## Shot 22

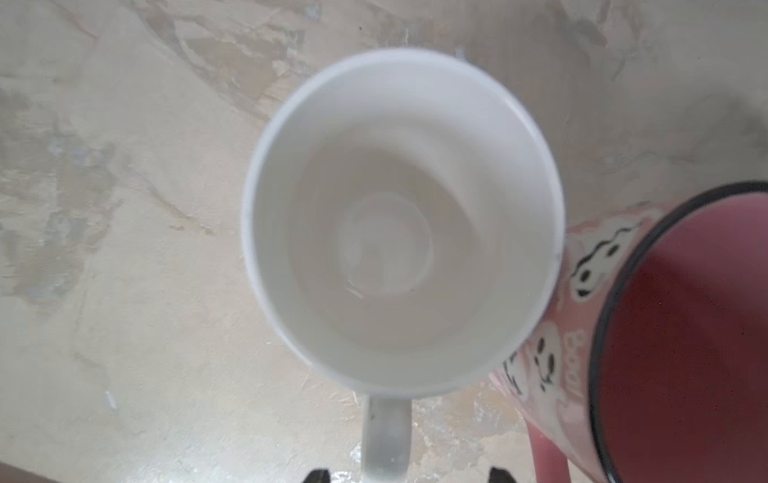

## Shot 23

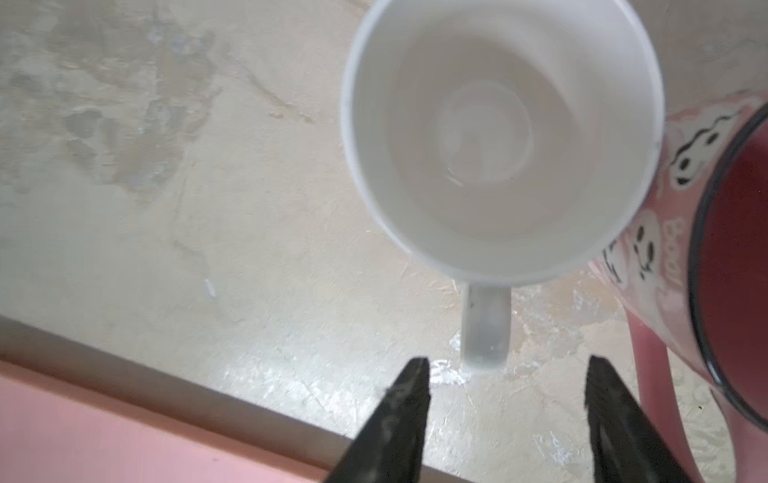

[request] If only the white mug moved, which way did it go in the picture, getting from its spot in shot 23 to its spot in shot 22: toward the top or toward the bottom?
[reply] Toward the bottom.
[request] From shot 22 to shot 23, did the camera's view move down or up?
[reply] Down.
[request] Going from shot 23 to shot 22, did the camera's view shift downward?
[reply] No.
